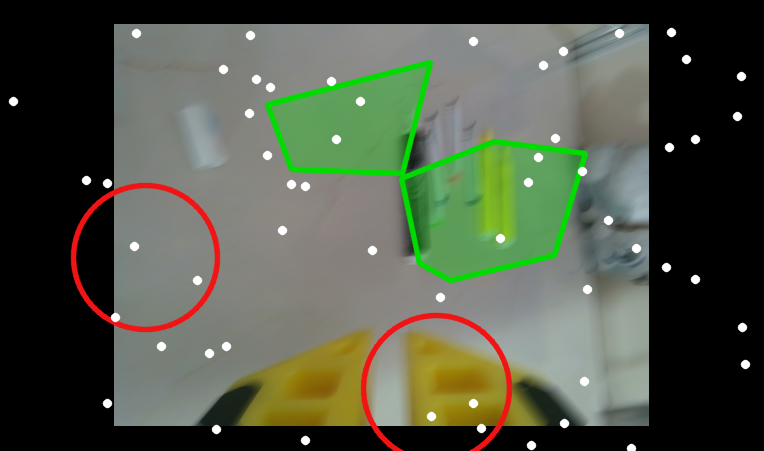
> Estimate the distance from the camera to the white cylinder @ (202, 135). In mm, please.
173 millimeters
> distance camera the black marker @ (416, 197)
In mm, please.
279 millimeters
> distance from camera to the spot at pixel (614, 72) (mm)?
618 millimeters
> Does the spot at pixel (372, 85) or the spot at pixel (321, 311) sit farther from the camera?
the spot at pixel (372, 85)
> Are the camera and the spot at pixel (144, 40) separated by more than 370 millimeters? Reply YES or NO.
NO
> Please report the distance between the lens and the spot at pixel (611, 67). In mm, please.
622 millimeters
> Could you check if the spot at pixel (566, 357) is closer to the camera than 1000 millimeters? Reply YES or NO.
YES
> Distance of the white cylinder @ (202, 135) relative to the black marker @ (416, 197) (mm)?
165 millimeters
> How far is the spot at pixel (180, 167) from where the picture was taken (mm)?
175 millimeters
